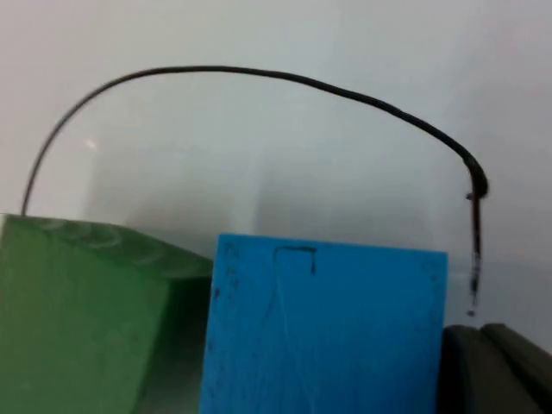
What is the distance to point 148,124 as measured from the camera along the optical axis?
184 mm

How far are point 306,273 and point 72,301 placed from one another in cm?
6.4

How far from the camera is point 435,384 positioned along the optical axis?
0.095 meters

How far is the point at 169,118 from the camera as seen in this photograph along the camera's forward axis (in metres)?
0.182

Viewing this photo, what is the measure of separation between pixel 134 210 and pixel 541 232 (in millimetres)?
128

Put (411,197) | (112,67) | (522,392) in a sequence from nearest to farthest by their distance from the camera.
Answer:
(522,392) → (411,197) → (112,67)

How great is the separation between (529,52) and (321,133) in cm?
6.4

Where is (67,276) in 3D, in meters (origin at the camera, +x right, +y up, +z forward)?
(-0.050, -0.013, 0.128)

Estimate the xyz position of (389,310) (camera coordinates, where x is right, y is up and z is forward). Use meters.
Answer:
(0.021, -0.016, 0.094)

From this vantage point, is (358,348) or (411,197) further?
(411,197)

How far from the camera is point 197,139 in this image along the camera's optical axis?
17.9 cm

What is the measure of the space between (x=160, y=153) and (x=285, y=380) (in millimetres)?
110

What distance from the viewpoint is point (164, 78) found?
184 mm

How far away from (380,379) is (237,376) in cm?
2.6

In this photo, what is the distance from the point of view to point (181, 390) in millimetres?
142

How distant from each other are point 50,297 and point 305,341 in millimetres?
69

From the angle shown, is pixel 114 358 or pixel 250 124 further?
pixel 250 124

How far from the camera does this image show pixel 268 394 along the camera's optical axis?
0.310ft

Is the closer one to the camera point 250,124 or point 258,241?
point 258,241

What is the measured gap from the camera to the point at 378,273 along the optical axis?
0.094 m

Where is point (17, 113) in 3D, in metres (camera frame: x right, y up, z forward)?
(-0.097, 0.041, 0.200)

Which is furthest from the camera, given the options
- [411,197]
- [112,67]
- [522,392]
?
[112,67]

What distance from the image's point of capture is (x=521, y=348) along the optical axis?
0.105 metres
